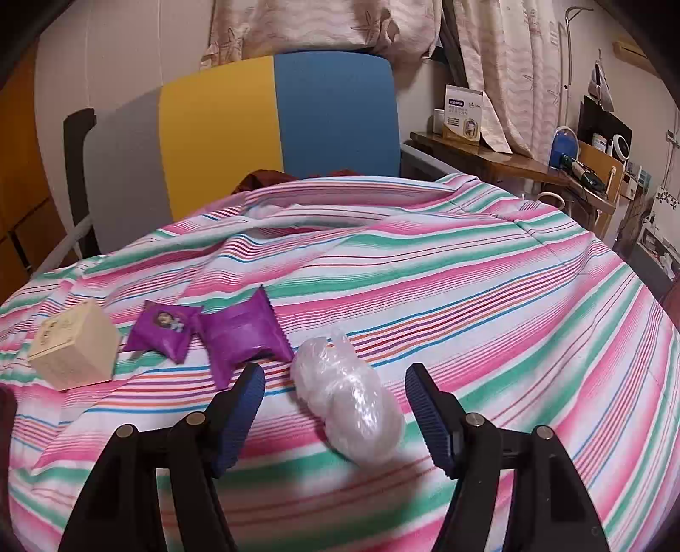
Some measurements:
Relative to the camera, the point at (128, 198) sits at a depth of 0.62 metres.
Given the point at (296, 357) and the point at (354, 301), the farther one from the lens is the point at (354, 301).
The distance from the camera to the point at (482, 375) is 0.16 metres.
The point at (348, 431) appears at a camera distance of 0.11 metres.
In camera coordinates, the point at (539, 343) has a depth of 0.17 metres.
